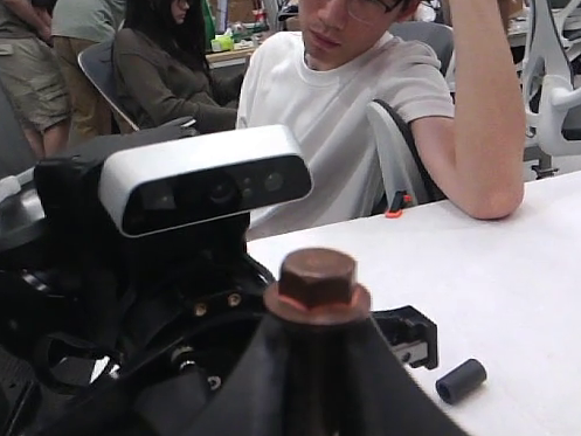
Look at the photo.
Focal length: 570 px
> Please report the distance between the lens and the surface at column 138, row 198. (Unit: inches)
7.0in
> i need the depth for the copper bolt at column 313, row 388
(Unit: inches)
3.7in
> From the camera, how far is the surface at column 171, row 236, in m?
0.201m
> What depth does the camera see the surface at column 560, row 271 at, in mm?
504mm
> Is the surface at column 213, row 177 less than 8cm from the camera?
no
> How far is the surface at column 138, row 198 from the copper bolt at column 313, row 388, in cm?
10.3cm
